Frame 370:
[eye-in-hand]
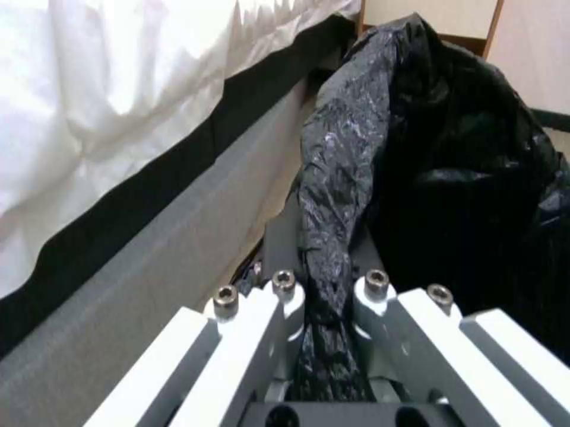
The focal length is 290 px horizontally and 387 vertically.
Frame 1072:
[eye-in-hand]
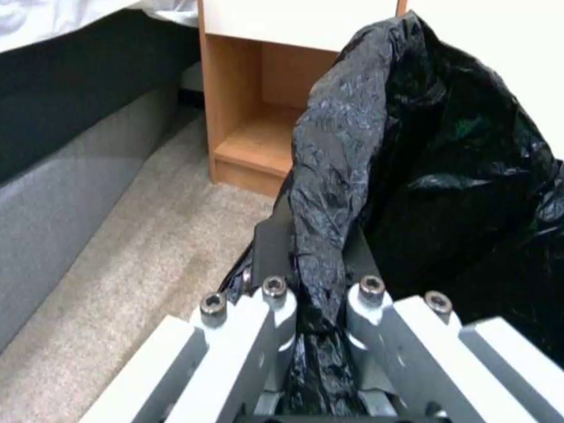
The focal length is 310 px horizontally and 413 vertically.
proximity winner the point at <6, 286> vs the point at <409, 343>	the point at <409, 343>
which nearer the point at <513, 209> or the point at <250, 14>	the point at <513, 209>
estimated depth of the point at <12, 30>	35 centimetres
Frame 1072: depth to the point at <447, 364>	7 centimetres
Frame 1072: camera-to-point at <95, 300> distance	52 centimetres
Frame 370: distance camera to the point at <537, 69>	104 centimetres
